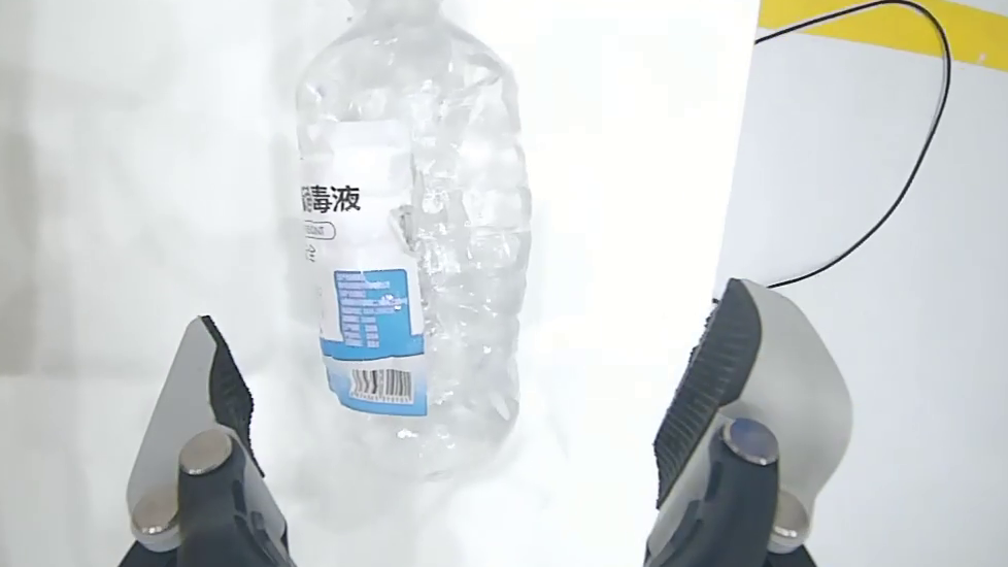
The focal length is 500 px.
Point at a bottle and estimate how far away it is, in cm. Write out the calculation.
Pixel: (413, 162)
Edge pixels: (301, 196), (526, 186)
Size in pixels = √((526 - 301)² + (196 - 186)²) = 225 px
Actual size ≈ 7.4 cm
Distance = focal length × actual size / size in pixels = 500 × 7.4 / 225 = 16.4 cm
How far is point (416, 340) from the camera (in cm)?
16.4
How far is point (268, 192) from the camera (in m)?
0.197
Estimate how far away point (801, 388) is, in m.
0.080
